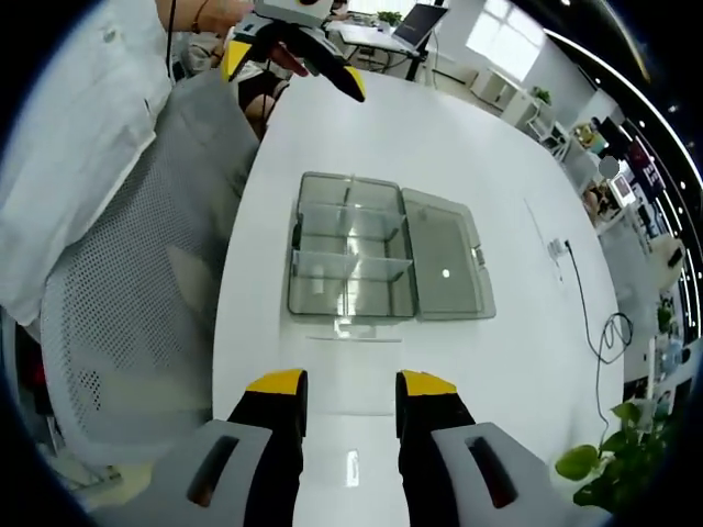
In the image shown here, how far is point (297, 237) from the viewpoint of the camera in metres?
0.217

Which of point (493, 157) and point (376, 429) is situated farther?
point (493, 157)

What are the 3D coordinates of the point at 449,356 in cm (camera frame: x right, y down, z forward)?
(11.4, 10.4, 24.2)

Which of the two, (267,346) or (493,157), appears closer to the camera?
(267,346)

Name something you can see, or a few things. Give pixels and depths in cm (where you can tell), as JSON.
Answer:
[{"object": "open plastic box", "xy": [331, 288], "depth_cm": 24.6}, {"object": "faint clear strip", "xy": [352, 337]}]

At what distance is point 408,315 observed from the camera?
8.37 inches

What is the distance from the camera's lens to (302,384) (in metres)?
0.091

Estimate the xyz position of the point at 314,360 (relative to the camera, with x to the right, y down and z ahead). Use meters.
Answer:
(-0.037, 0.091, 0.214)

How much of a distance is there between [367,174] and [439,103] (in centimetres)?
49.7

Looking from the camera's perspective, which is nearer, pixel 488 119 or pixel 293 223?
pixel 293 223

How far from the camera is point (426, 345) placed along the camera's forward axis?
0.243m

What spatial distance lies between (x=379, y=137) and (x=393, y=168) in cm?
8.9

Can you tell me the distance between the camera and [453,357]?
24.2cm

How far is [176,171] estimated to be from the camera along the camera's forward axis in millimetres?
191

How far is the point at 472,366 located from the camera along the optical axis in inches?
9.50

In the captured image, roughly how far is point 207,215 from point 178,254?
7.1 centimetres

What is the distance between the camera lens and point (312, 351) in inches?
8.56

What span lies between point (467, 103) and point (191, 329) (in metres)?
1.022
